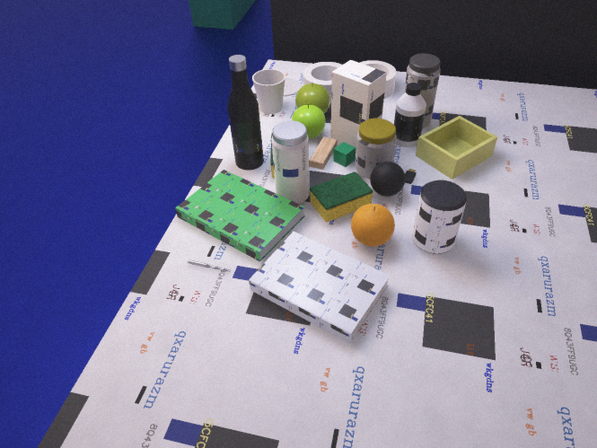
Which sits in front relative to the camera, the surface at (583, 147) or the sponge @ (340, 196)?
the sponge @ (340, 196)

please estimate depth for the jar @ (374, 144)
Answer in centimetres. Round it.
around 94cm

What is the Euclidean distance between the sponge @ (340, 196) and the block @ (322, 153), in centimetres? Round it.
around 16cm

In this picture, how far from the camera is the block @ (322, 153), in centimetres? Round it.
around 104cm

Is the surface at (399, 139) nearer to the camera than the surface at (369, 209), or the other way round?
the surface at (369, 209)

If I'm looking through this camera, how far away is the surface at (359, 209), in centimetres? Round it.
around 85cm

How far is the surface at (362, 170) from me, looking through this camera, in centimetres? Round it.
around 100cm

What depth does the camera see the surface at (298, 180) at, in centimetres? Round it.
around 91cm

